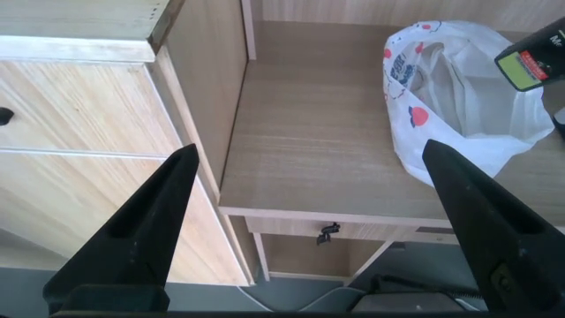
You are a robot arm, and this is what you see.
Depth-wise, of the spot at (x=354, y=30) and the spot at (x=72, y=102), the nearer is the spot at (x=72, y=102).
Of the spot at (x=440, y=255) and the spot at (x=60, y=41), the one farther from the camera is the spot at (x=440, y=255).
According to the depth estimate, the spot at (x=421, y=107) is 16 inches from the camera.
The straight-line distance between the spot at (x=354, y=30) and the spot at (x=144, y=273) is 28 inches.
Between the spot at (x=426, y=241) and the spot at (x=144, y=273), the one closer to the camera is the spot at (x=144, y=273).
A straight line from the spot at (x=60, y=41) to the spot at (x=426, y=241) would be 24 inches long.
